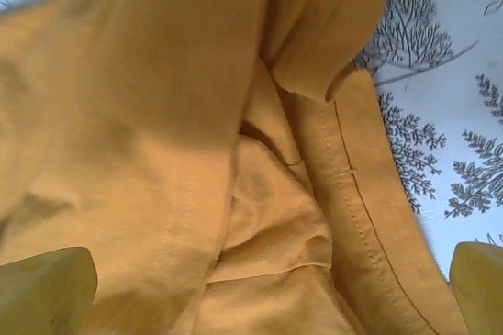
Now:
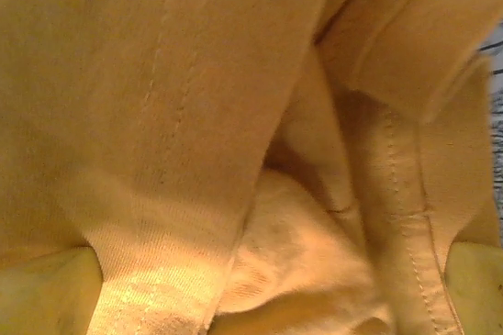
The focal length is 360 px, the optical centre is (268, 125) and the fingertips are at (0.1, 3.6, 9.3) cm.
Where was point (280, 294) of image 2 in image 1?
[261, 229]
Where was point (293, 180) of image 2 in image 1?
[260, 142]
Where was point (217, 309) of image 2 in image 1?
[223, 246]
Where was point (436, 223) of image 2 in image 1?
[359, 178]
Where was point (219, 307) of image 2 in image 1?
[224, 244]
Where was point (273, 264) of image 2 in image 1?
[254, 200]
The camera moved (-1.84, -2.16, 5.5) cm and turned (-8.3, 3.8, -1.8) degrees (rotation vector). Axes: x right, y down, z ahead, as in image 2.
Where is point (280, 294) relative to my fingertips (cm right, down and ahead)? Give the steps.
Same point in image 1: (261, 229)
Lens distortion: small
With the camera's turn undone = (261, 229) rotated by (8.3, -3.8, 1.8) degrees = (235, 174)
Disparity in y = 174 - 294 = -120 px
Pixels from centre = 174 - 125 = 49 px
Depth = (focal length * move down - pixels from centre * move ahead) / disparity = (360 * (-2.16) - 49 * 5.5) / (-120) = (-777.6 - 269.5) / (-120) = -1047.1 / (-120) = 8.7 cm
Right of the camera = (x - centre x) * depth / focal length = (280 - 268) * 8.7 / 360 = 0.3 cm
Down from the camera = (y - centre y) * depth / focal length = (294 - 125) * 8.7 / 360 = 4.1 cm
Offset = (right, down, depth) - fingertips = (0.3, 4.1, 8.7) - (0.1, 3.6, 9.3) = (0.2, 0.5, -0.6) cm
If I closed now, would that point be between the fingertips? yes
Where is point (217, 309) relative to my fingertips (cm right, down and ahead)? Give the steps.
Same point in image 1: (223, 246)
Lens distortion: small
With the camera's turn undone = (223, 246) rotated by (8.3, -3.8, 1.8) degrees = (198, 189)
Disparity in y = 189 - 309 = -120 px
Pixels from centre = 189 - 125 = 64 px
Depth = (focal length * move down - pixels from centre * move ahead) / disparity = (360 * (-2.16) - 64 * 5.5) / (-120) = (-777.6 - 352) / (-120) = -1129.6 / (-120) = 9.4 cm
Right of the camera = (x - centre x) * depth / focal length = (217 - 268) * 9.4 / 360 = -1.3 cm
Down from the camera = (y - centre y) * depth / focal length = (309 - 125) * 9.4 / 360 = 4.8 cm
Offset = (right, down, depth) - fingertips = (-1.3, 4.8, 9.4) - (0.1, 3.6, 9.3) = (-1.4, 1.2, 0.1) cm
If I closed now, would that point be between the fingertips? maybe
